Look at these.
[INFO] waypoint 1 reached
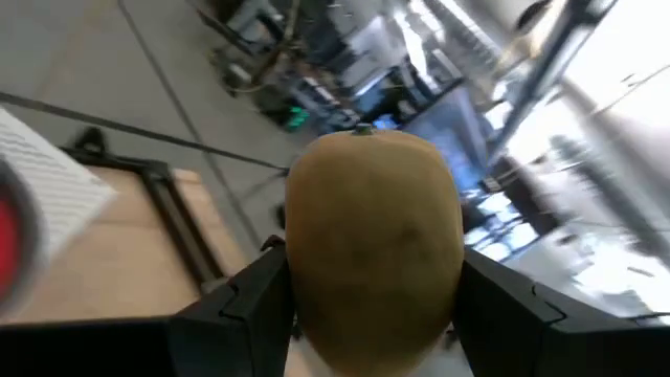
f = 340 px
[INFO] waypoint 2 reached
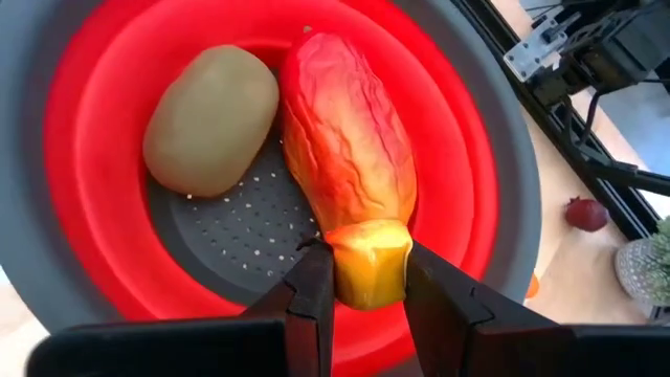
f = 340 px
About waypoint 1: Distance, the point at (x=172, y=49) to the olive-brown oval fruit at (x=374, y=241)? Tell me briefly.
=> Somewhere around 4.25 m.
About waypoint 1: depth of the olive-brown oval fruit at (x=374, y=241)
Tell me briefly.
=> The camera is 0.08 m from the olive-brown oval fruit at (x=374, y=241).
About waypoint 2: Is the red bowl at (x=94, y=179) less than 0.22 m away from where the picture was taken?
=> yes
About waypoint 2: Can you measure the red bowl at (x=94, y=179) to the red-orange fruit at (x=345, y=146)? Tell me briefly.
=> 0.10 m or so.
